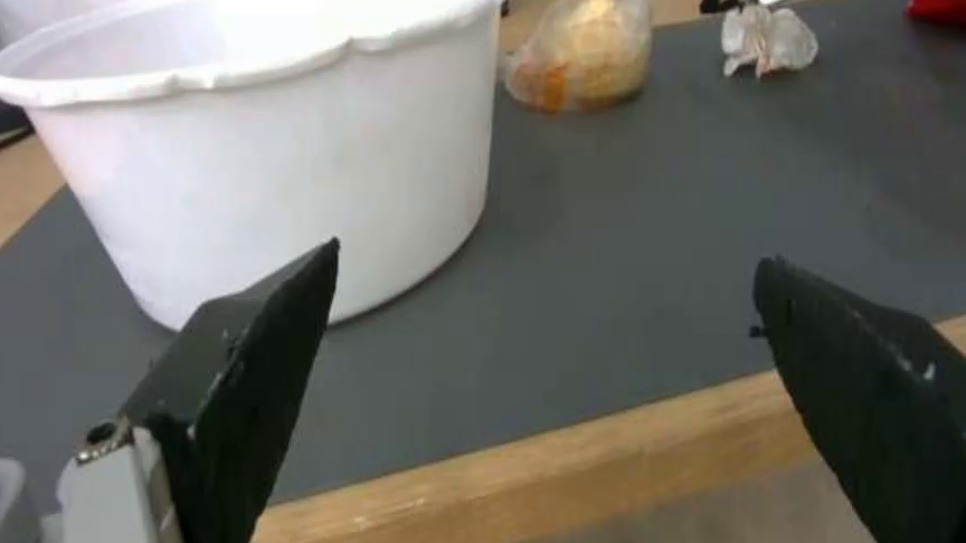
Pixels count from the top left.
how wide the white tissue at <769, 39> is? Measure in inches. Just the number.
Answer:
1.7
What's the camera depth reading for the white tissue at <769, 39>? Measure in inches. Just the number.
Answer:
16.1
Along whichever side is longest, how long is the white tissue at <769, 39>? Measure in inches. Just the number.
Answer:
2.7
